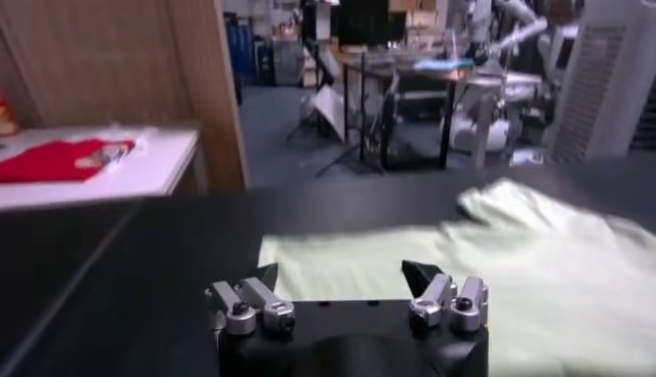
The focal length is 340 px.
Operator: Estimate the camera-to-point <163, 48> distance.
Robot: 1.241 meters
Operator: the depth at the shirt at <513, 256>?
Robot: 0.433 meters
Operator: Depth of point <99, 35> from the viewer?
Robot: 1.142 meters
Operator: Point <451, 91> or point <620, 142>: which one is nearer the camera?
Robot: Point <620, 142>
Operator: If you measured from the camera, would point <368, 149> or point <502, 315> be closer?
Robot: Point <502, 315>
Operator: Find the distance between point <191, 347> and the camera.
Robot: 0.329 meters
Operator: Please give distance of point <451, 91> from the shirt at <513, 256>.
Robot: 2.163 meters
